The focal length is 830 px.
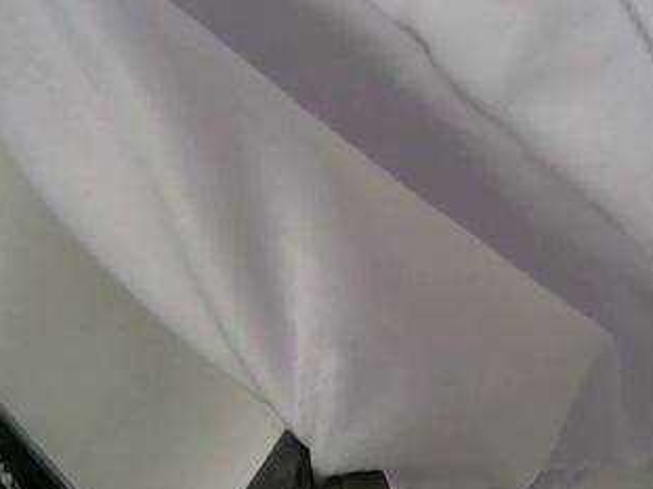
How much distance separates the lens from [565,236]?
21.8 centimetres

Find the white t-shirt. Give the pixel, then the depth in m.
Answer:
[324, 252], 0.142 m

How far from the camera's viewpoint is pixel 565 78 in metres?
0.231

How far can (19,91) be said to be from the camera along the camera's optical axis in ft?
0.644

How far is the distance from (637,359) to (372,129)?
94 mm

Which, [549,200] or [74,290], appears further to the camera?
[74,290]

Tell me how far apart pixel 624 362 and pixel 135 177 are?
0.125 m

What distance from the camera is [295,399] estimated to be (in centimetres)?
12.6

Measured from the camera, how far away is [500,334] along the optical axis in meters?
0.153

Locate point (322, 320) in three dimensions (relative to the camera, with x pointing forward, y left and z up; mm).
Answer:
(133, 1, -12)

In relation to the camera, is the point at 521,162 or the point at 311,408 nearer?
the point at 311,408

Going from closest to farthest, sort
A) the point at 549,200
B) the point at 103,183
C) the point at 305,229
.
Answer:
the point at 305,229
the point at 103,183
the point at 549,200

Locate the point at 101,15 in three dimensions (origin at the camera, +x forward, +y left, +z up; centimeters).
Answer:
(18.1, 4.7, 4.7)

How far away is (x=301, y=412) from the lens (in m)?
0.124

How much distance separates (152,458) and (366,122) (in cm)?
29.3

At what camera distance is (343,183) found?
158mm

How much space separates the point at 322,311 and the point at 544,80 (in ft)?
0.434

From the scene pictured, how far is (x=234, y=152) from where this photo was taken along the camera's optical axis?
15.8cm
